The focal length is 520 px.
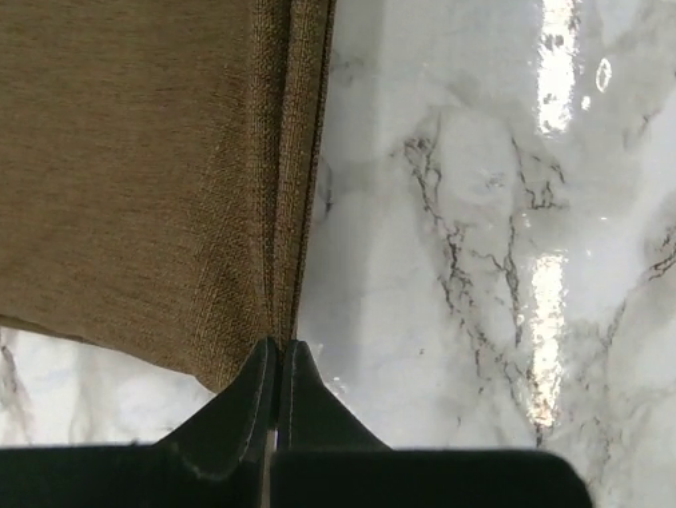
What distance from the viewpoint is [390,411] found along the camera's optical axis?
205mm

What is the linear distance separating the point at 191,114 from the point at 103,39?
4.8 cm

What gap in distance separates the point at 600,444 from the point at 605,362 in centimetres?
3.1

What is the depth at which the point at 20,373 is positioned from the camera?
227 mm

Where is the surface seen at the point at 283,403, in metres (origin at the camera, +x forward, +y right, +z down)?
(0.095, -0.010, 0.028)

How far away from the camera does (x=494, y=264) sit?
197 mm

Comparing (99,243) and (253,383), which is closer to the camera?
(253,383)

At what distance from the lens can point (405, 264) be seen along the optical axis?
0.659ft

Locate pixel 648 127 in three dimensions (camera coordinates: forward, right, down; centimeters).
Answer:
(18.7, 10.7, -4.3)

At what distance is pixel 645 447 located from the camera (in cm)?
19.3

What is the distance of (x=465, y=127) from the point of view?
19.5cm

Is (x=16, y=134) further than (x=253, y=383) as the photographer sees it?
Yes

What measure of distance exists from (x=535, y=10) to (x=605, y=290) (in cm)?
10.2

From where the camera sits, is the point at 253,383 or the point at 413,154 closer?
the point at 253,383

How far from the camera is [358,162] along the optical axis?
0.659 ft

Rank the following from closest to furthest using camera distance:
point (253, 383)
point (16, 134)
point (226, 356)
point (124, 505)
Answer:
point (124, 505) < point (253, 383) < point (226, 356) < point (16, 134)

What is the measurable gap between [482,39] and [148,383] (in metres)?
0.189

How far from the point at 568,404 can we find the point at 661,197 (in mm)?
81

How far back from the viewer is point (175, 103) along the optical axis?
20.0 cm

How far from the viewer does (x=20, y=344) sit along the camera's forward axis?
0.226 meters

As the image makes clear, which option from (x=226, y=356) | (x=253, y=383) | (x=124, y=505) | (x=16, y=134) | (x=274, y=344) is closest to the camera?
(x=124, y=505)

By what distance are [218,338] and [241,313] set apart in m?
0.013

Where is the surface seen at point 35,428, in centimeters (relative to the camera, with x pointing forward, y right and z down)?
(22.7, -13.9, 8.0)
